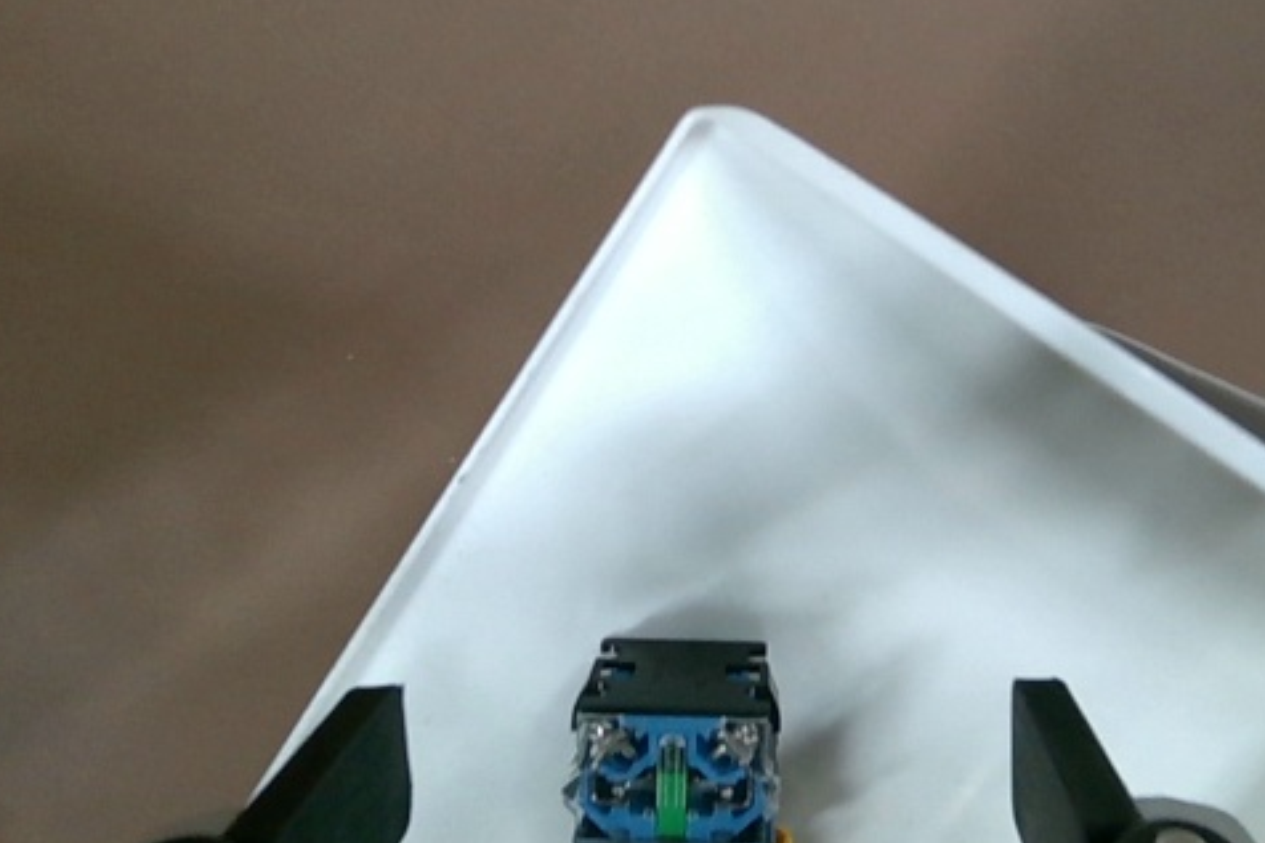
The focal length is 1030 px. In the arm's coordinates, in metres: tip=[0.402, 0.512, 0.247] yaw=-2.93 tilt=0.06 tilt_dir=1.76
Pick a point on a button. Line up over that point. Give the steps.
Button: pixel (679, 772)
Going straight down, the gripper lands at: (719, 604)
Error right in the picture ~ -0.006 m
Error up in the picture ~ -0.018 m
Picture right, in the arm's axes = (cos(yaw), sin(yaw)) = (cos(-2.93), sin(-2.93)) = (-0.978, -0.210)
Picture up, in the arm's axes = (-sin(yaw), cos(yaw)) = (0.210, -0.978)
Move = error right * picture right + error up * picture up = -0.006 * (-0.978, -0.210) + (-0.018) * (0.210, -0.978) = (0.002, 0.019) m
New position = tip + move = (0.402, 0.512) + (0.002, 0.019) = (0.404, 0.531) m
Distance to move = sqrt(0.002**2 + 0.019**2) = 0.019 m
Lined up already (within 0.02 m)? 0.019 < 0.02, so yes
